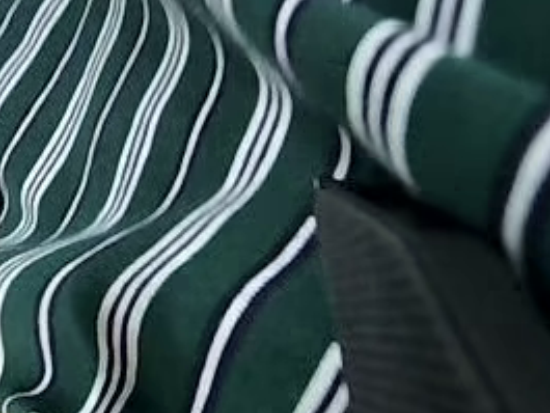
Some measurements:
**Question:** whats closer to the camera the spot at pixel (92, 96) or the spot at pixel (395, 254)
**Answer:** The spot at pixel (395, 254)

**Question:** Which has the lower depth value, the spot at pixel (36, 90) or the spot at pixel (239, 362)?
**Answer:** The spot at pixel (239, 362)

**Question:** How far away does the spot at pixel (260, 75) sit from the point where this was shot (centimeters)? No need to be exact. Write numbers in words.
**Answer:** Thirteen centimetres

**Question:** Let me know whether the spot at pixel (297, 198) is farther from the camera than 18 centimetres. True or false?
**Answer:** False

**Question:** What's the as-the-crow-flies distance from the spot at pixel (297, 198) to the spot at pixel (260, 75) (centimeters)? No need to be exact. Write numbers in words.
**Answer:** Three centimetres

**Question:** Estimate depth: the spot at pixel (266, 154). Answer in centimeters. No need to be exact. Write numbers in words.
**Answer:** Twelve centimetres

**Question:** Tell me the distance between the spot at pixel (92, 96) and the spot at pixel (239, 362). Answer in centimeters. No need to be exact. Write numbers in words.
**Answer:** Ten centimetres

